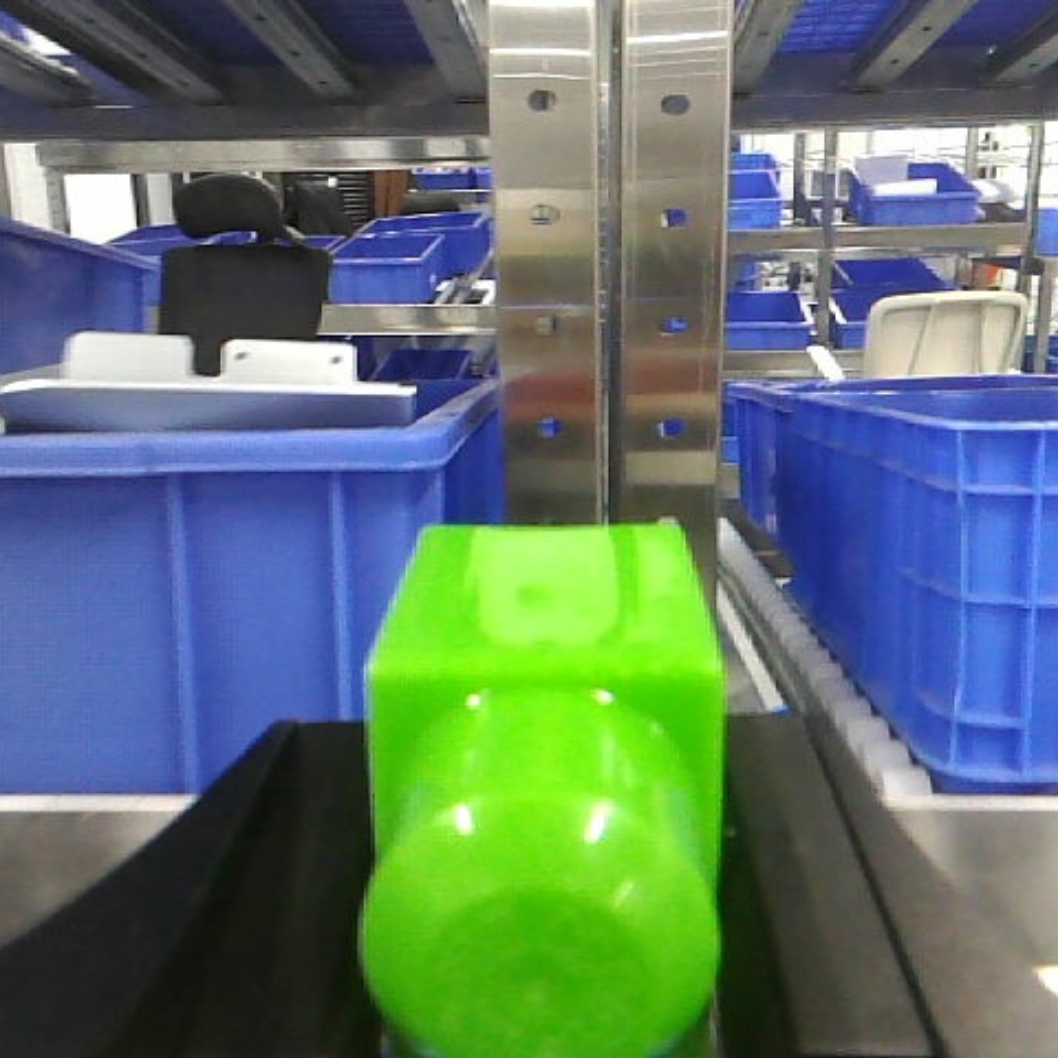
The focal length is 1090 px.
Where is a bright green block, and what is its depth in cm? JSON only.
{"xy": [543, 752], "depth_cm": 8.2}
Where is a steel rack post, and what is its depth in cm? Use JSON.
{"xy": [611, 265], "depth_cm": 51.1}
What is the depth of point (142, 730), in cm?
45.6
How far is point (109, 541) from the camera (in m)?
0.436
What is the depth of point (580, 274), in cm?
49.0
